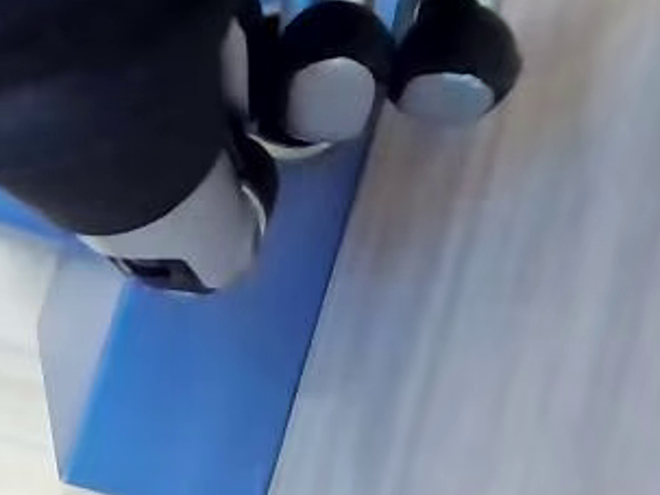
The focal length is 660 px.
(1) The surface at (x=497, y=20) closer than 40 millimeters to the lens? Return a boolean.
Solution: false
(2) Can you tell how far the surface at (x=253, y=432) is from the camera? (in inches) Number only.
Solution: 6.3
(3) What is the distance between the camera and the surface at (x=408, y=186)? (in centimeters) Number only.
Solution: 14.0
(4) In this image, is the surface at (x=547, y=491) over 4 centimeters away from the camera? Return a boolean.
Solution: true
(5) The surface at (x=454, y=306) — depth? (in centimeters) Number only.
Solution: 11.8
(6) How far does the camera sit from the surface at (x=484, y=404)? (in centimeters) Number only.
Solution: 10.6
